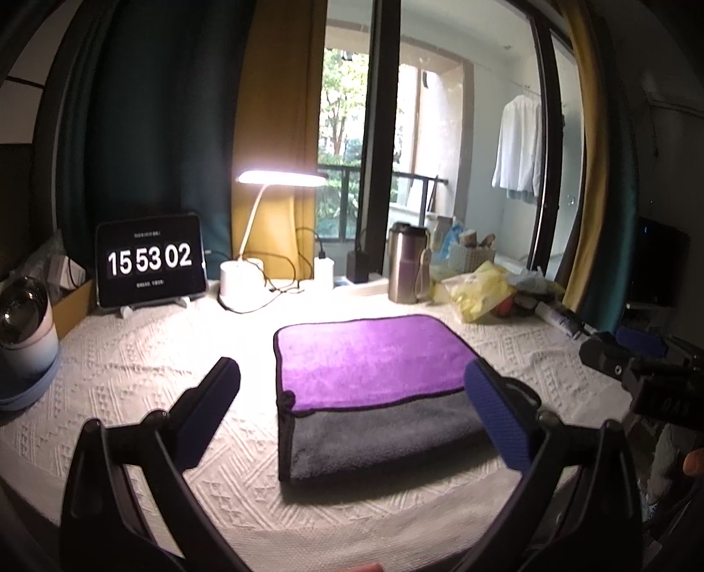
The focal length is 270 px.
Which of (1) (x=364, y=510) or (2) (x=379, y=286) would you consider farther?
(2) (x=379, y=286)

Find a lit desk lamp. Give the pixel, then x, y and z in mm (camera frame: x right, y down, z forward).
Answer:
(246,273), at (-203, -23, 503)

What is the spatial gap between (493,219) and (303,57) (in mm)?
2470

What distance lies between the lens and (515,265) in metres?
2.010

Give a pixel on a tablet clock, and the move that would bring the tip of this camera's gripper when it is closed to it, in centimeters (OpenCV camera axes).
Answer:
[149, 259], offset (-40.2, -8.5, 30.1)

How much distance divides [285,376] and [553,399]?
0.370 m

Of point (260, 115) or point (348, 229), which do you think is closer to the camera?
point (260, 115)

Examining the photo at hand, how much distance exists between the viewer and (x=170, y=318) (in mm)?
404

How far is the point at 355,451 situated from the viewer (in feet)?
0.673

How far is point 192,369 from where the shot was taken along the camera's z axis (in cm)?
30.1

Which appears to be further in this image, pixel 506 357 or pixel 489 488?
pixel 506 357

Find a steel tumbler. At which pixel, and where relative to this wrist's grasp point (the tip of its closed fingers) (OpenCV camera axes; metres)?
(407, 264), offset (0.115, -0.076, 0.401)

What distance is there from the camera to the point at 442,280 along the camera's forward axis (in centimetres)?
51.6

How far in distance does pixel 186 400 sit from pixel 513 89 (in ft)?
8.525

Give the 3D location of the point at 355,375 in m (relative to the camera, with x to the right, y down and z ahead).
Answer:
(0.007, 0.117, 0.332)

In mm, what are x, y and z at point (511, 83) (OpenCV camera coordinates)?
(1357, -1695, 1480)

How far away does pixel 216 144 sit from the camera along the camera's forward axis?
1.456 ft

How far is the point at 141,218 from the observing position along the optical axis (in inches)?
16.82

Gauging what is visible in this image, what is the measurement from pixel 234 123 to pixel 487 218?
247.9 cm

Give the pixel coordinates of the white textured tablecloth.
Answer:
[145,365]

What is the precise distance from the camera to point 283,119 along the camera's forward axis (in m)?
0.446
